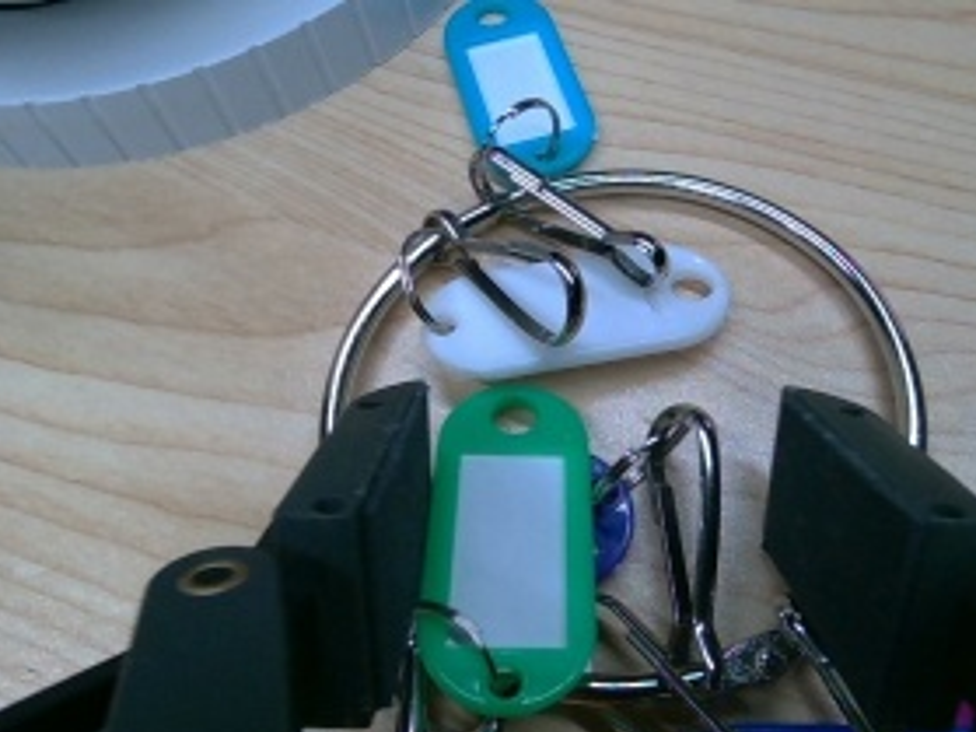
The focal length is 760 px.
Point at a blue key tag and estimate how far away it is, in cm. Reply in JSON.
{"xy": [501, 43], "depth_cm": 14.3}
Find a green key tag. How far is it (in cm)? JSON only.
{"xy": [508, 632], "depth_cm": 9.5}
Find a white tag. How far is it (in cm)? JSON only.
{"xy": [641, 323], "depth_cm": 11.6}
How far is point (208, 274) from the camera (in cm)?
13.3
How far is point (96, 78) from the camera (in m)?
0.133
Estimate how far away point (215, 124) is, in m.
0.141
